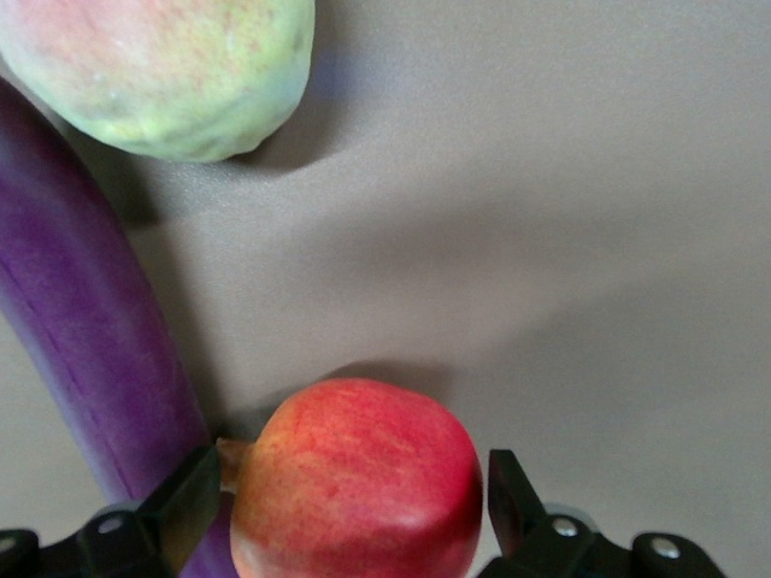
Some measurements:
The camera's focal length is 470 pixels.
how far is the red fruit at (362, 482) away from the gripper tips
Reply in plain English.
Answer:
Measured at the fingertips, my distance to the red fruit at (362, 482) is 0.045 meters.
